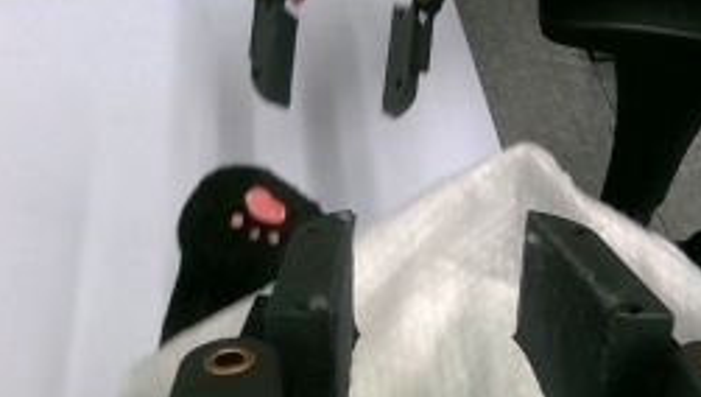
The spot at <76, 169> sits 14 inches from the camera.
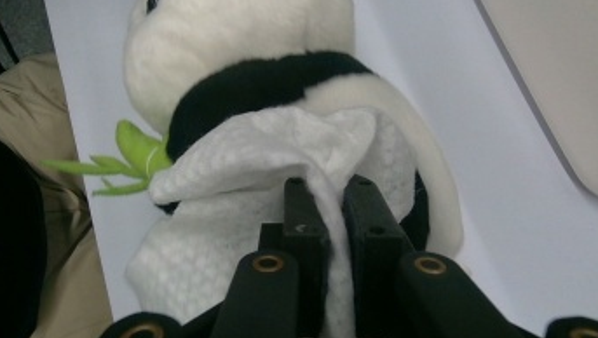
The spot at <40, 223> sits 13 inches from the camera.
